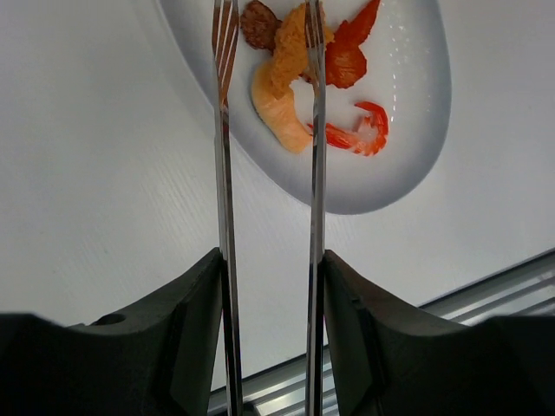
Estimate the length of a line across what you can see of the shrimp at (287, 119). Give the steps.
Actual size ≈ 7.3 cm
Endpoints: (254, 73), (306, 145)
Apparent size = sqrt((306 - 254)^2 + (145 - 73)^2) = 89 px
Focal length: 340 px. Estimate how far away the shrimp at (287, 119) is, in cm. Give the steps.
Distance from the camera = focal length * actual size / apparent size = 340 * 7.3 / 89 = 27.9 cm
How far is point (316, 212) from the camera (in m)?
0.322
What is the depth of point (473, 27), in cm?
30.1
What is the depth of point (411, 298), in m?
0.381
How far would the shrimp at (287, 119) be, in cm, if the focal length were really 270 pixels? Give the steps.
Distance from the camera = focal length * actual size / apparent size = 270 * 7.3 / 89 = 22.1 cm
